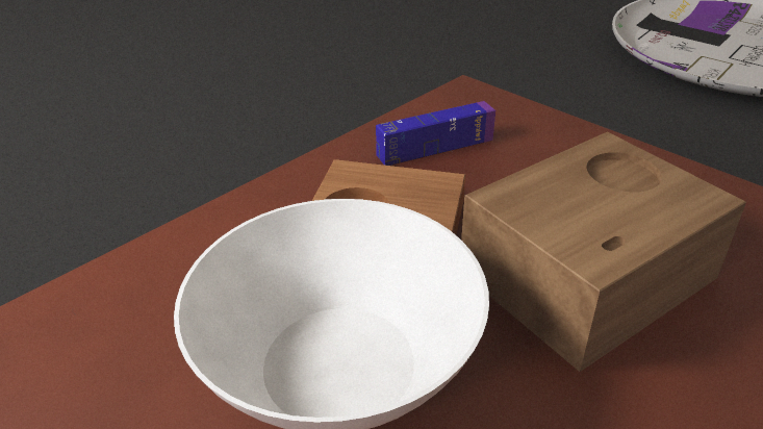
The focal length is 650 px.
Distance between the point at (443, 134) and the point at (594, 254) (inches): 6.3
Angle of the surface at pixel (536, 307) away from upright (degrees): 0
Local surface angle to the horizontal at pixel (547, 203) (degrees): 0
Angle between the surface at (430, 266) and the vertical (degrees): 30
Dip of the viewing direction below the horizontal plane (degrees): 37
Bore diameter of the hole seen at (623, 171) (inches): 1.3
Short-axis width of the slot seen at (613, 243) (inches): 0.2
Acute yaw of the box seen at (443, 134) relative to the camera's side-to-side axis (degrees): 23
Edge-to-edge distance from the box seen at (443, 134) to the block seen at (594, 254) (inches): 3.2
